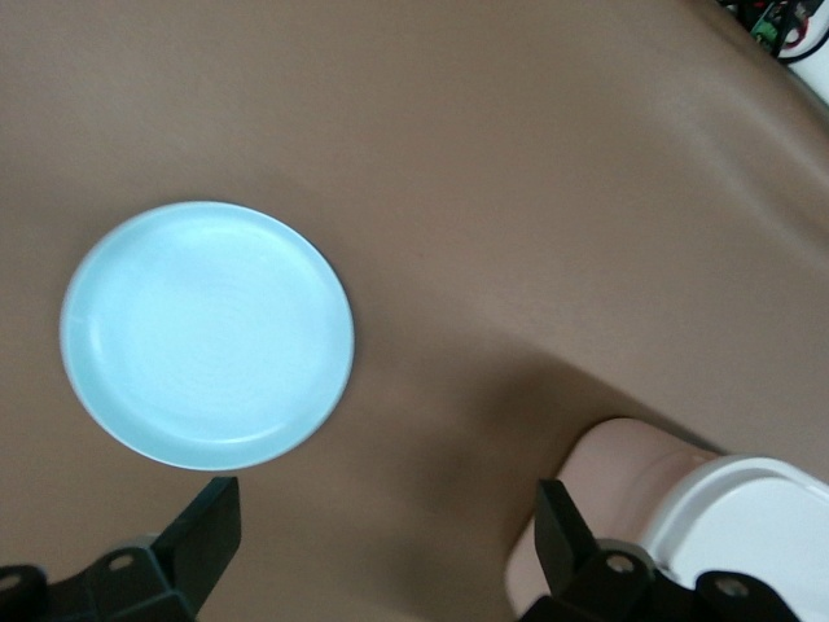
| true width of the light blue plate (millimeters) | 188 |
